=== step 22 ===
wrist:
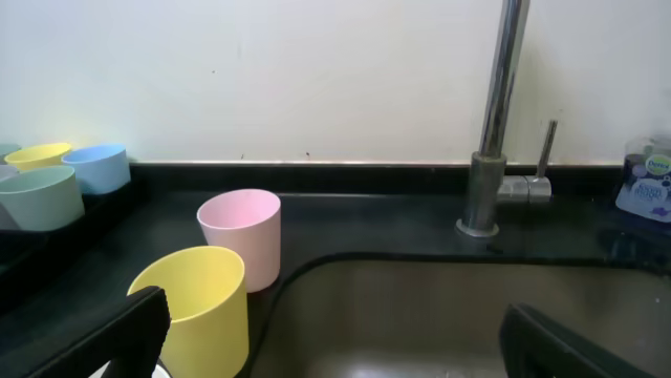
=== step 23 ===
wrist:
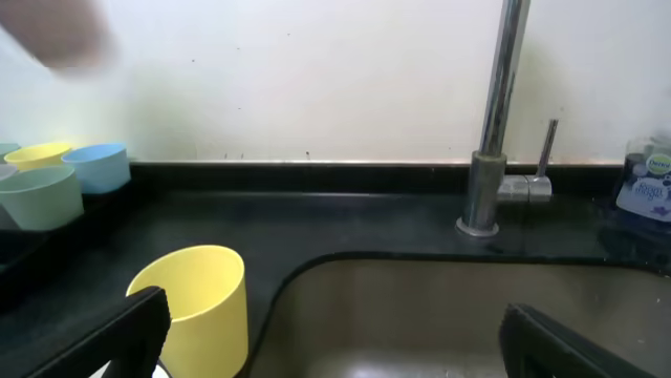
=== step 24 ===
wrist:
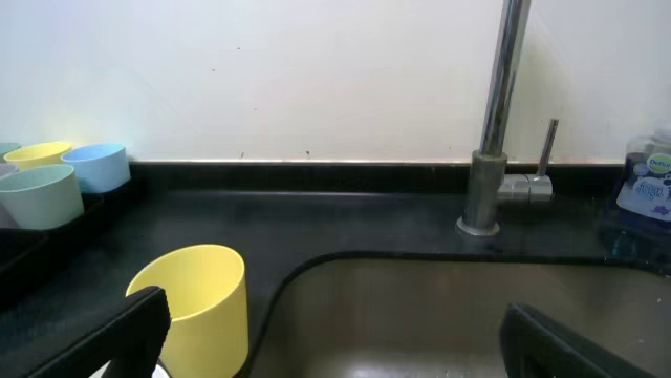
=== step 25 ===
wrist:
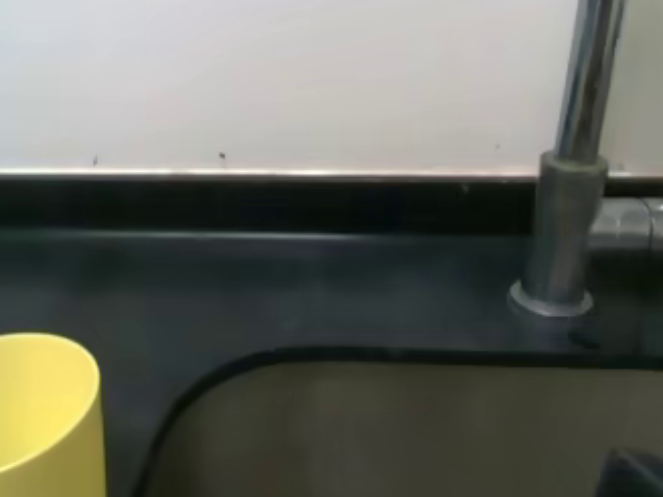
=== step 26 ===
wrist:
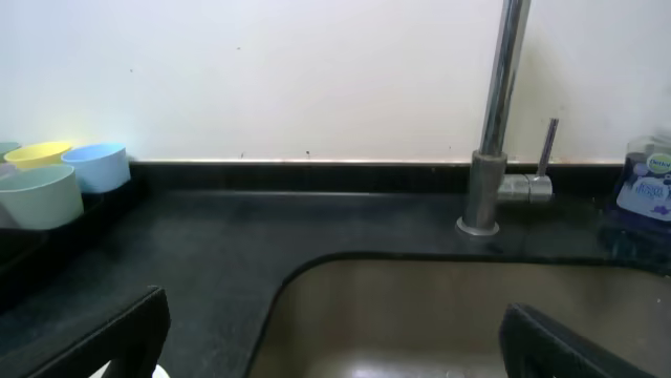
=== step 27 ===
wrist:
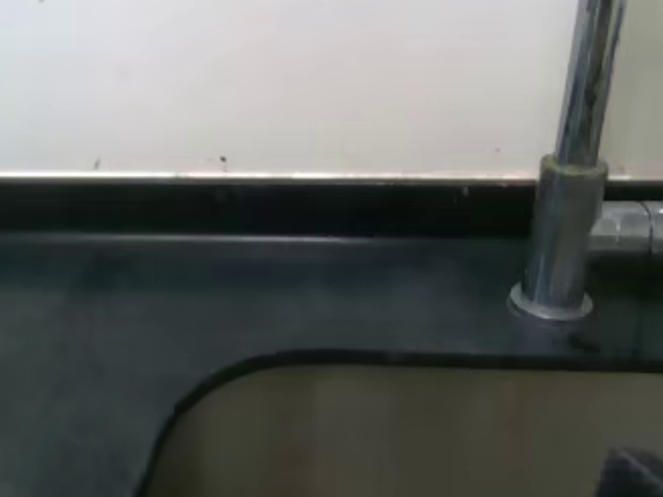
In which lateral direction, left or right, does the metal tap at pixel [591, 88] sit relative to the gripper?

right

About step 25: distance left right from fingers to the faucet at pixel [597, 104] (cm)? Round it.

right: 14

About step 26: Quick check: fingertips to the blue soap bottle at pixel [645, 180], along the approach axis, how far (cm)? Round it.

25

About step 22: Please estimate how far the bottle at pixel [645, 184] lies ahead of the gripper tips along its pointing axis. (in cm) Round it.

25

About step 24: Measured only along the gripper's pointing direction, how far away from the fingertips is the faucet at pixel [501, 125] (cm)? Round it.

25

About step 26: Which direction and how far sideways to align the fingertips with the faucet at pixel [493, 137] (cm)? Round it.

right: 14

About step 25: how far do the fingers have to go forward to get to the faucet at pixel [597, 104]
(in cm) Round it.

25

